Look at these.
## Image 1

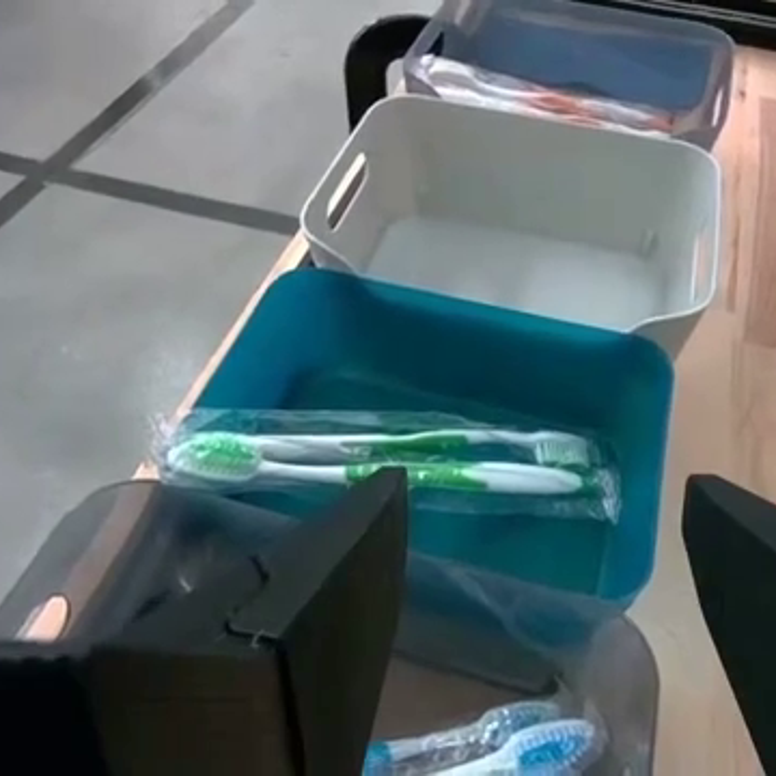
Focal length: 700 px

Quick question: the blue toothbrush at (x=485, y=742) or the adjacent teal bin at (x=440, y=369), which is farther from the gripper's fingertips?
adjacent teal bin
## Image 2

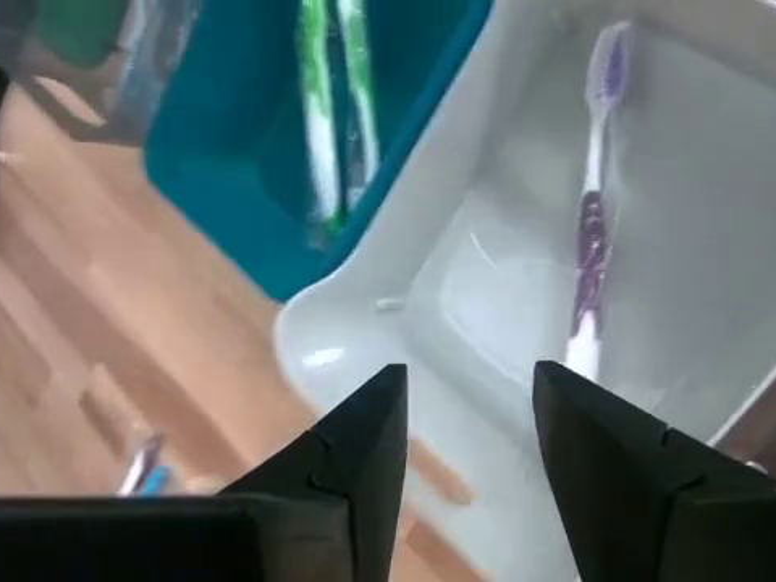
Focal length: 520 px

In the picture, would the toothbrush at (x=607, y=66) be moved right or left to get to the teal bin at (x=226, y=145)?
left
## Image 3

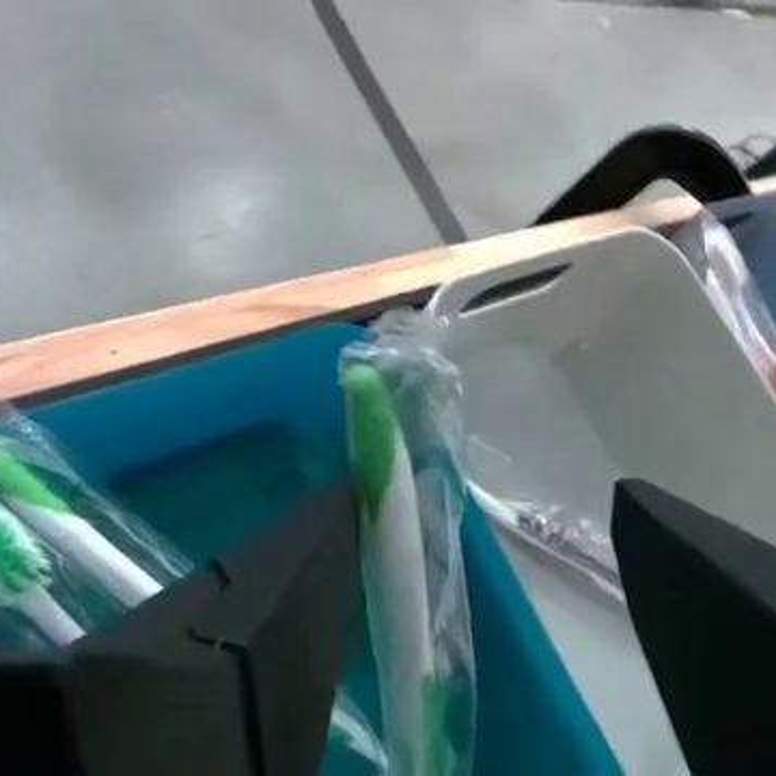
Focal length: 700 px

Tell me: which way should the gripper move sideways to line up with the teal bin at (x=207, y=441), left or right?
left
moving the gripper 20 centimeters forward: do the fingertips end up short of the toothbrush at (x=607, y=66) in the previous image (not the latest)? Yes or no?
No.
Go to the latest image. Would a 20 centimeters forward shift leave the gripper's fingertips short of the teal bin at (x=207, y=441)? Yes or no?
No.
